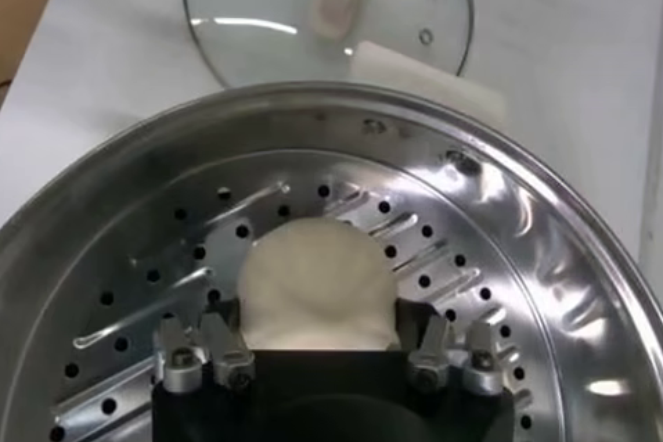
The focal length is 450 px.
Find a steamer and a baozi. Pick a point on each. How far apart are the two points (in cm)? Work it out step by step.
Steamer: at (568, 290), depth ≈ 21.1 cm
Baozi: at (312, 284), depth ≈ 21.4 cm
Difference in the image plane ≈ 12.0 cm
Depth difference = 21.4 - 21.1 = 0.3 cm
Distance = sqrt(difference in the image plane^2 + depth difference^2) = sqrt(12.0^2 + 0.3^2) = 12.0 cm
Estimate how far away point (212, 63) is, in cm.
40.8
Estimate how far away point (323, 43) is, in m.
0.428
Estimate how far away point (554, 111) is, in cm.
45.5
